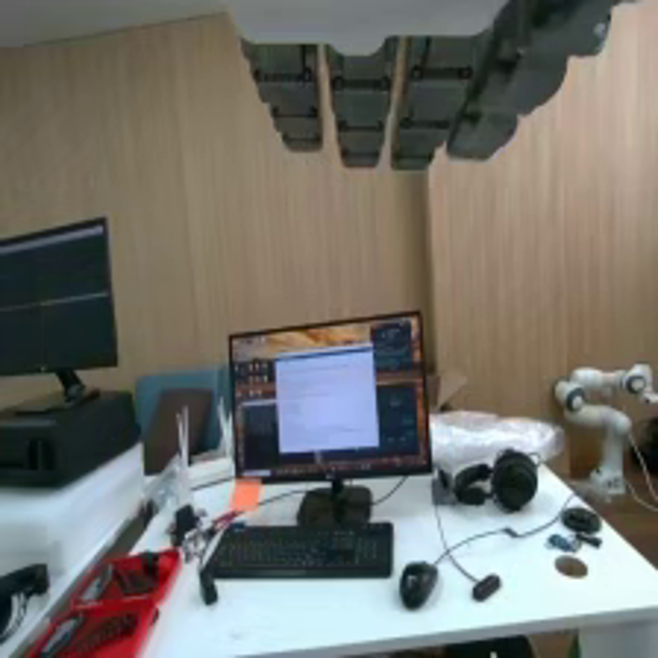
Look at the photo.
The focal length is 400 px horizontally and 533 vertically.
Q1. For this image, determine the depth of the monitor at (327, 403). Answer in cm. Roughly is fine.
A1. ~107 centimetres

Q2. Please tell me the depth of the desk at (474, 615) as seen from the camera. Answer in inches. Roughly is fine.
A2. ~29 inches

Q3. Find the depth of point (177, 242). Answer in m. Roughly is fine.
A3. ~2.63 metres

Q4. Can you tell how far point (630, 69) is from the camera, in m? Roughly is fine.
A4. ~2.43 metres

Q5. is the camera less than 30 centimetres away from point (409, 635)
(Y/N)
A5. N

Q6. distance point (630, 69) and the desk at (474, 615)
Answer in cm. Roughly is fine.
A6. ~279 centimetres

